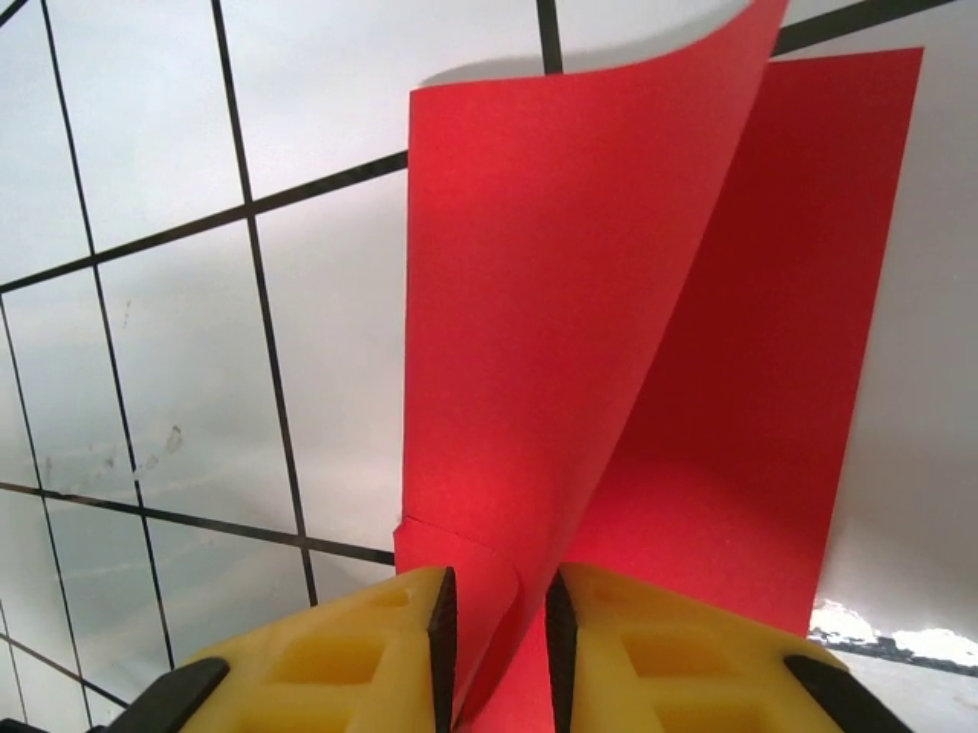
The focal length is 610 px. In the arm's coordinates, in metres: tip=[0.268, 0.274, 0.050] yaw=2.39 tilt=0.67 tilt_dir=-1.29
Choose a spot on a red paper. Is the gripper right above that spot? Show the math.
Red paper: pixel (711, 504)
Spot straight below the gripper: (601, 520)
Gap right in the picture ≈ 0.021 m
Gap up in the picture ≈ 0.008 m
Picture right, in the arm's axes = (cos(yaw), sin(yaw)) = (cos(2.39), sin(2.39)) = (-0.731, 0.683)
Picture up, in the arm's axes = (-sin(yaw), cos(yaw)) = (-0.683, -0.731)
Move = gap right * picture right + gap up * picture up = 0.021 * (-0.731, 0.683) + 0.008 * (-0.683, -0.731) = (-0.021, 0.008) m
New position = tip + move = (0.268, 0.274) + (-0.021, 0.008) = (0.247, 0.282) m
Length of the move = sqrt((-0.021)^2 + 0.008^2) = 0.022 m
Lined up (within 0.02 m)? 0.022 >= 0.02, so no
